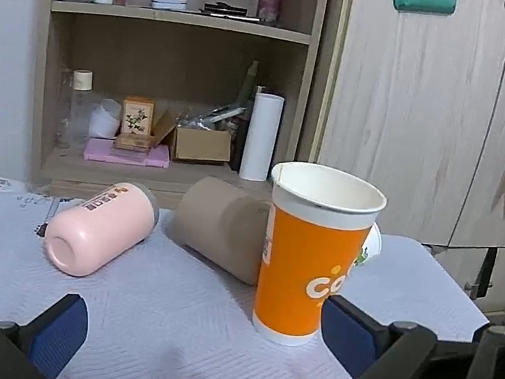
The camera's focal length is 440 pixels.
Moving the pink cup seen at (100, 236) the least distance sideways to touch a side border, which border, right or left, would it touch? left
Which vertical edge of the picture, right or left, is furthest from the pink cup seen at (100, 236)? right
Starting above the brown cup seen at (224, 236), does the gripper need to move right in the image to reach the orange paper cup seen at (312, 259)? yes
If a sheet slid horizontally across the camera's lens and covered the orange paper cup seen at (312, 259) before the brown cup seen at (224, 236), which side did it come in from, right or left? right
